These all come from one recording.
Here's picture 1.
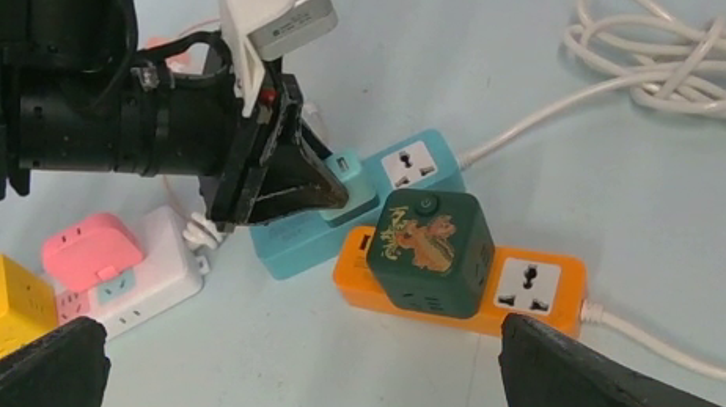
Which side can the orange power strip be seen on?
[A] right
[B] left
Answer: A
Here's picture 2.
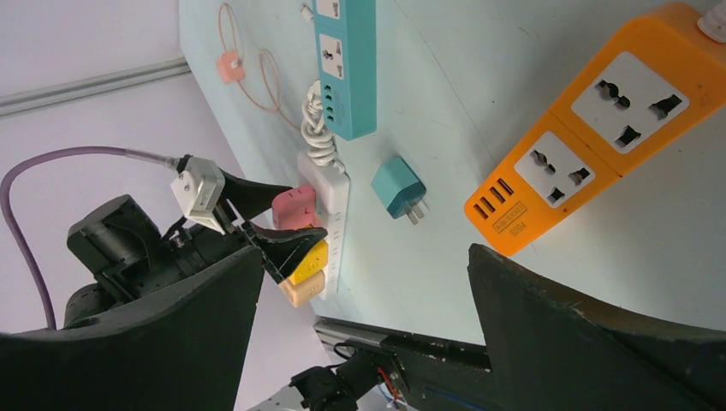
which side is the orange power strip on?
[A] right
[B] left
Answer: A
